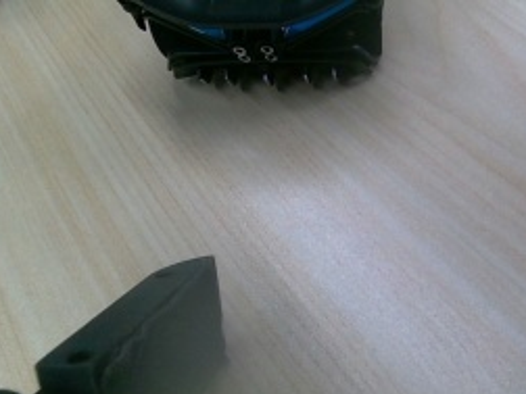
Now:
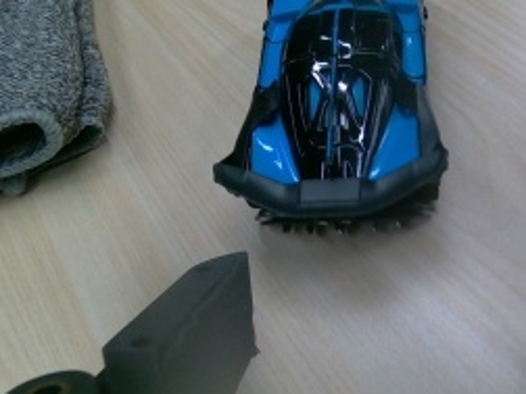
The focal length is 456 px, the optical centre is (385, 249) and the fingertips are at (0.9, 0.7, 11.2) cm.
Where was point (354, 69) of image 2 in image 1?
out of view
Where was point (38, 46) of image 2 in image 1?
out of view
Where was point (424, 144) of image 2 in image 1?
out of view
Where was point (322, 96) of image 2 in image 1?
out of view
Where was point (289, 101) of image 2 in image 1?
out of view
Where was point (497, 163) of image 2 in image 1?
[450, 25]
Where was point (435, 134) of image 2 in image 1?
out of view
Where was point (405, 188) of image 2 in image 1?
[338, 3]
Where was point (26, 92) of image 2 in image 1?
out of view
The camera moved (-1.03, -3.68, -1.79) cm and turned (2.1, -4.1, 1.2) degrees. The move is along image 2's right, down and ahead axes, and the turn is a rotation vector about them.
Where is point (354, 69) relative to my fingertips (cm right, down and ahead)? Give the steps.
In image 1: out of view, so can't triangulate
Depth: about 15.3 cm
Right of the camera = (x - centre x) * depth / focal length = (354 - 385) * 15.3 / 456 = -1.0 cm
Down from the camera = (y - centre y) * depth / focal length = (69 - 249) * 15.3 / 456 = -6.0 cm
From the fingertips = (right, down, depth) - fingertips = (-1.0, -6.0, 15.3) - (0.9, 0.7, 11.2) = (-1.9, -6.7, 4.1) cm
Would closing now pinch that exact spot? no
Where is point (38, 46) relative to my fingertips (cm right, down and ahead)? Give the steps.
In image 1: out of view, so can't triangulate
Depth: about 19.3 cm
Right of the camera: about -14.9 cm
Down from the camera: about -8.7 cm
From the fingertips = (right, down, depth) - fingertips = (-14.9, -8.7, 19.3) - (0.9, 0.7, 11.2) = (-15.8, -9.4, 8.1) cm
Would closing now pinch that exact spot? no
